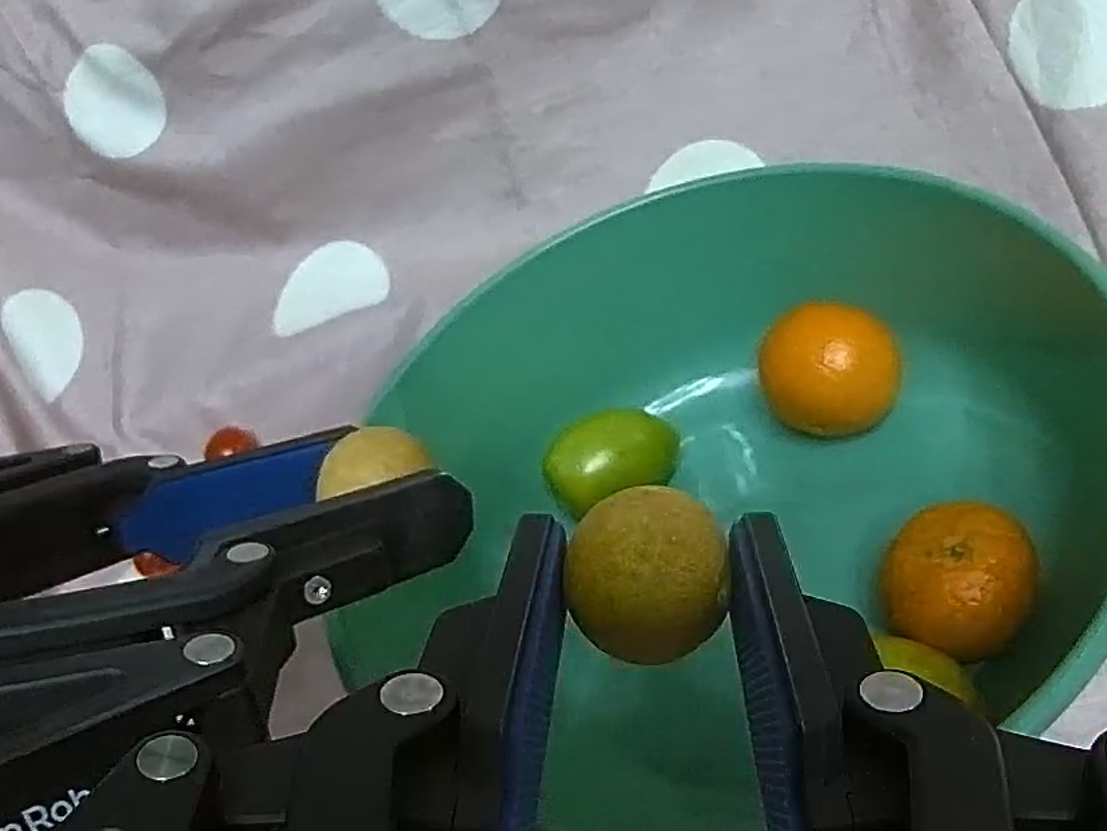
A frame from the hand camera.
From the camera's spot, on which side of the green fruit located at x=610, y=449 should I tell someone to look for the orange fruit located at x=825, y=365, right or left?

Right

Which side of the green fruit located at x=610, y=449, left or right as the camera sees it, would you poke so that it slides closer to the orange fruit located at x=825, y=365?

Left

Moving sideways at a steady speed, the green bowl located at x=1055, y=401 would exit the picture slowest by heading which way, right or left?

Left

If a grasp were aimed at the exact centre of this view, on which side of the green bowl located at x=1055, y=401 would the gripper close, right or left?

Left

